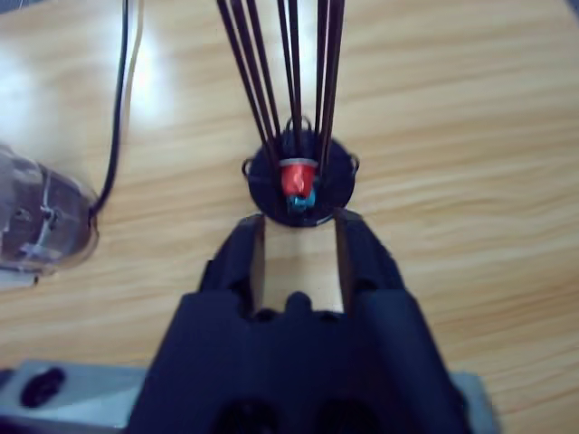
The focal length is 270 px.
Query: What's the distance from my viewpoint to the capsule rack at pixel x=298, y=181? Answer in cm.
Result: Close to 20.9 cm.
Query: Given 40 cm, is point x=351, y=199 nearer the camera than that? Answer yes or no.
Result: yes
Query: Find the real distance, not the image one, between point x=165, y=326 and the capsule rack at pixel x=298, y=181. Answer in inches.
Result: The distance is about 7.3 in.
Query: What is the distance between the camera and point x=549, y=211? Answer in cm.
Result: That's 26.6 cm.
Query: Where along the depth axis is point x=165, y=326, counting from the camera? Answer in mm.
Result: I'd say 253 mm.
